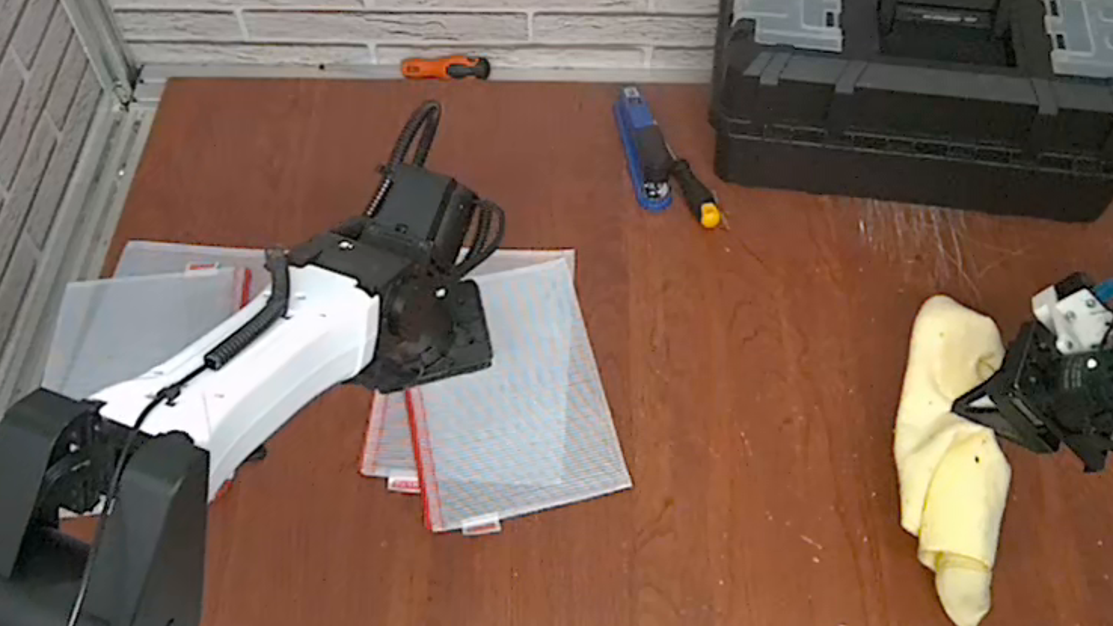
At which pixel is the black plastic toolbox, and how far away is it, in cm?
(993, 97), 98.7 cm
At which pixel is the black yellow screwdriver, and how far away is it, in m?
(706, 211), 1.085 m
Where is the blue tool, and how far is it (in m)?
(652, 169), 1.091 m
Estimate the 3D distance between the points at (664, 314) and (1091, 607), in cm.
42.7
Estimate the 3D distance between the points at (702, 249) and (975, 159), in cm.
27.2
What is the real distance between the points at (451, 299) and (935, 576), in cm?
43.0
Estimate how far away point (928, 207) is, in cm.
112.2
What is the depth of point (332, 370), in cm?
62.0
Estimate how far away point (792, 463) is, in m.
0.94
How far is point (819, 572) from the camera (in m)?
0.89
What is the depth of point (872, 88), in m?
0.99
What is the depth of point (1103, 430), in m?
0.76
